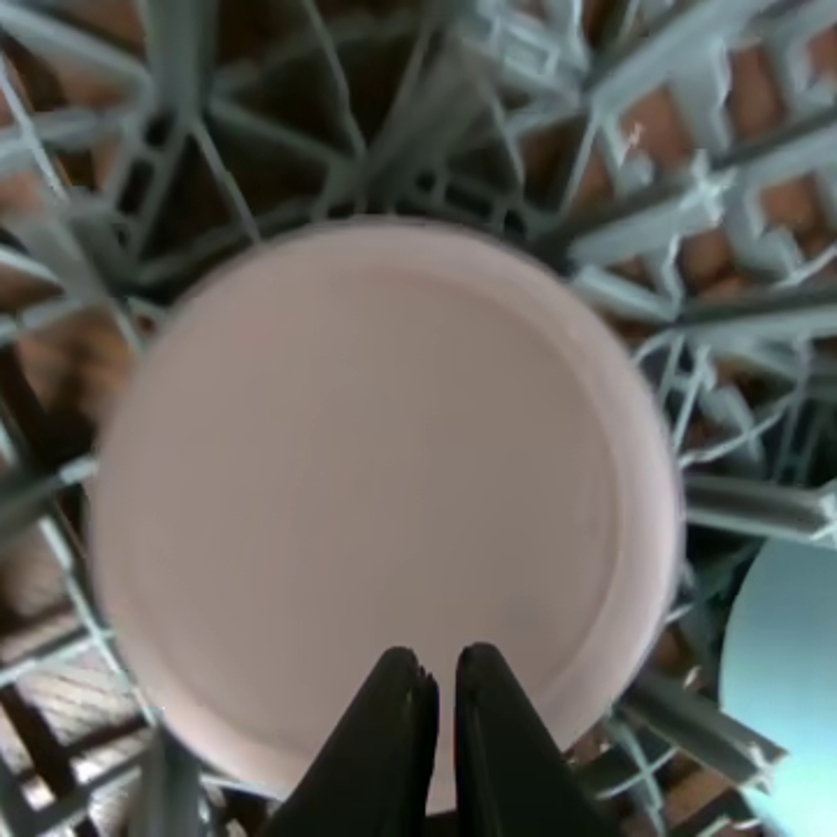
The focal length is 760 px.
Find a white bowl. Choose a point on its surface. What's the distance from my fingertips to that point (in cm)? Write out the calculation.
Where the fingertips would meet: at (423, 687), depth ~ 9.5 cm
White bowl: at (380, 487), depth ~ 13.5 cm
Forward = object depth - fingertip depth = 13.5 - 9.5 = 4.0 cm
Right of the fingertips ~ -0.8 cm
Down from the fingertips ~ -2.2 cm
Total distance = sqrt(forward**2 + right**2 + down**2) = sqrt(4.0**2 + (-0.8)**2 + (-2.2)**2) = 4.6 cm
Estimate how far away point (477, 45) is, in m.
0.21
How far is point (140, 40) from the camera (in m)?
0.19
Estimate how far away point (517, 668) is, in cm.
13.6
